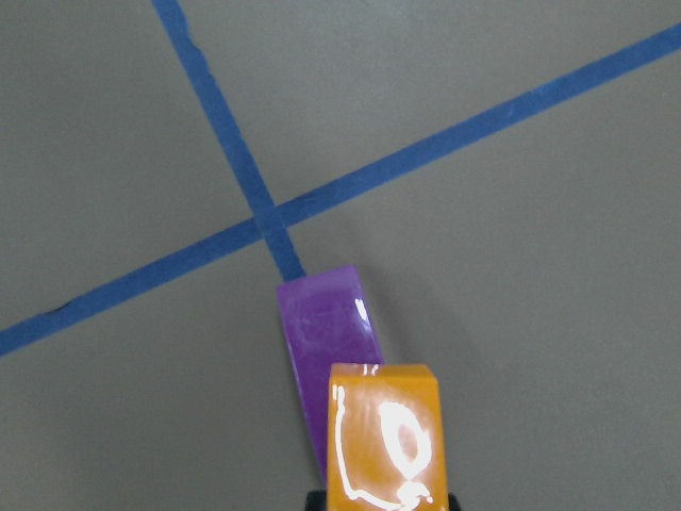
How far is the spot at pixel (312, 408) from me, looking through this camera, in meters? 0.177 m
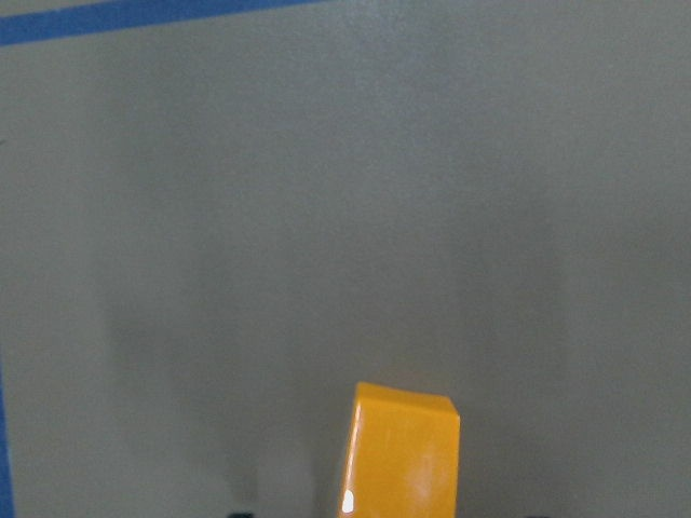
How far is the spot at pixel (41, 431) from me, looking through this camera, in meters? 0.170 m
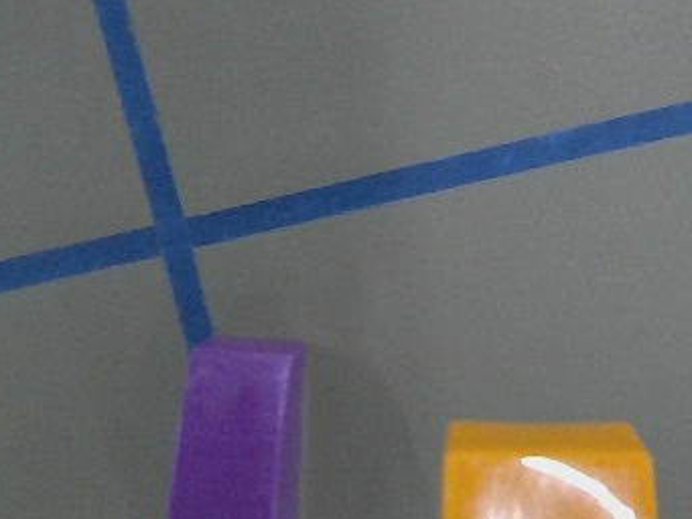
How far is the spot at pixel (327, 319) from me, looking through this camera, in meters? 0.302 m
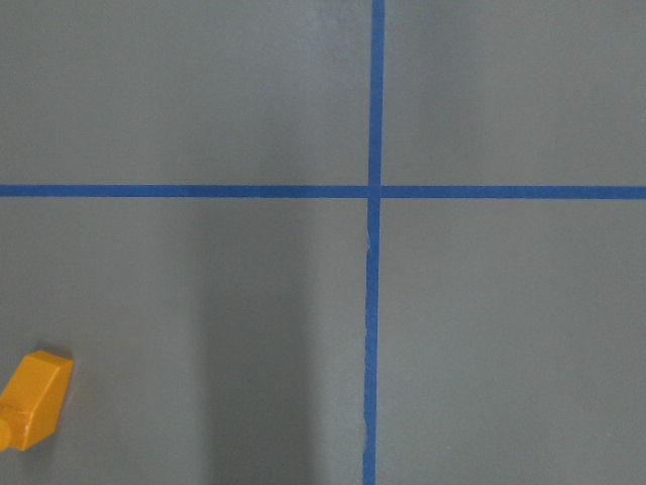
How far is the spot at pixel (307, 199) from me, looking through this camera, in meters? 0.366 m
